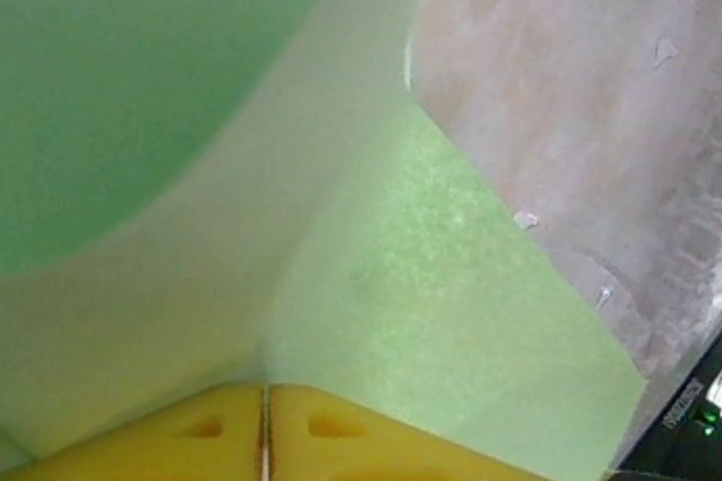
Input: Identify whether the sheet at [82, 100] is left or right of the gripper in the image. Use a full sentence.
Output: The sheet at [82, 100] lies to the gripper's left.
